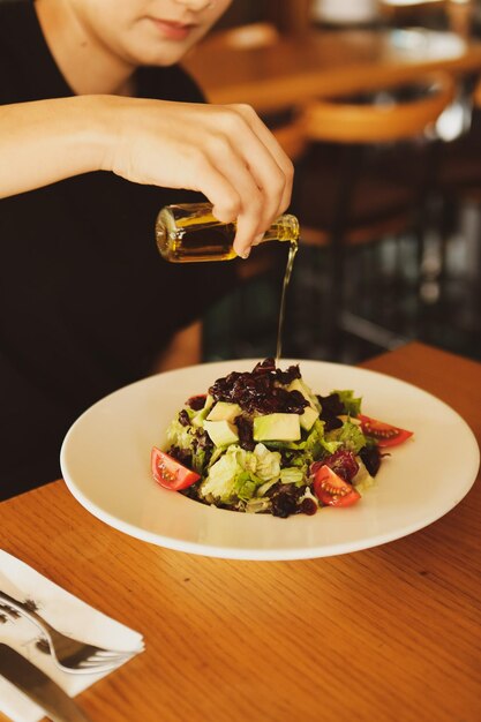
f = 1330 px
Looking at the picture, what's the actual width of the glass bottle?
A. 24 mm
B. 40 mm
C. 106 mm
D. 65 mm
Answer: B
Work out how far the glass bottle is from the camera's viewpoint.
A. 938 mm
B. 596 mm
C. 379 mm
Answer: A
Tell me how long the glass bottle is, end to end.
A. 100 mm
B. 63 mm
Answer: A
